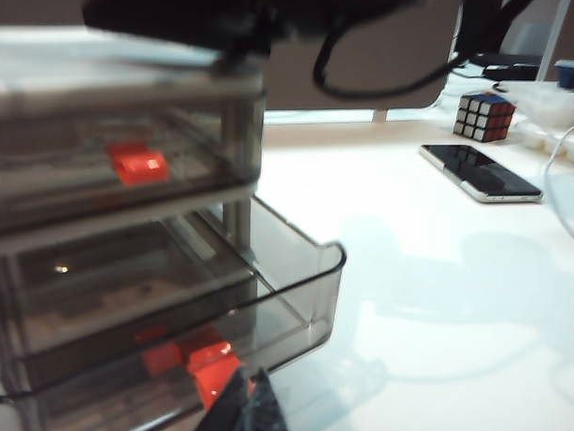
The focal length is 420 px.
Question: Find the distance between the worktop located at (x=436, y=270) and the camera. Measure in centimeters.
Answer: Looks like 33.5 centimeters.

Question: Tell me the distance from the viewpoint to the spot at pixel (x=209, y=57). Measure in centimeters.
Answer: It's roughly 20.3 centimeters from the lens.

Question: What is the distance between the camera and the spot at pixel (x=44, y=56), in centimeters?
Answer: Somewhere near 19.1 centimeters.

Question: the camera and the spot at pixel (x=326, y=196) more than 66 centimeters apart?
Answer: No.

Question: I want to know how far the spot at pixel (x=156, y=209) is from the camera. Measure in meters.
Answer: Approximately 0.185 meters.

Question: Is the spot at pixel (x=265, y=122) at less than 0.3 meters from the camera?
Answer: No.

